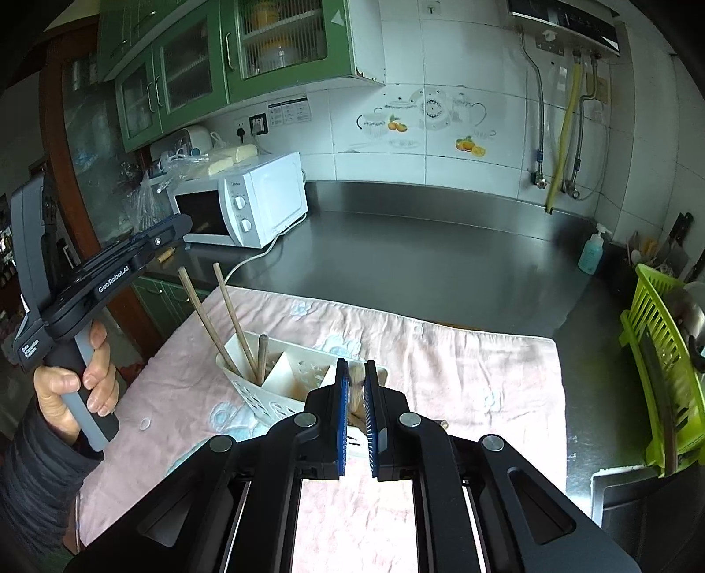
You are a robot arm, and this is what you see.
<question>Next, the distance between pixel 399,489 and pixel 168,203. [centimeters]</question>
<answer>129.2 centimeters</answer>
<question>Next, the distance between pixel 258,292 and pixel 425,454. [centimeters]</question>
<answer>60.8 centimeters</answer>
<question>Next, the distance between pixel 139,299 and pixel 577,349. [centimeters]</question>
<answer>165.9 centimeters</answer>
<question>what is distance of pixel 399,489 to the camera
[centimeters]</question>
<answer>27.9 centimeters</answer>
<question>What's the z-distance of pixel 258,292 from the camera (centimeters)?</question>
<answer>61.8 centimeters</answer>
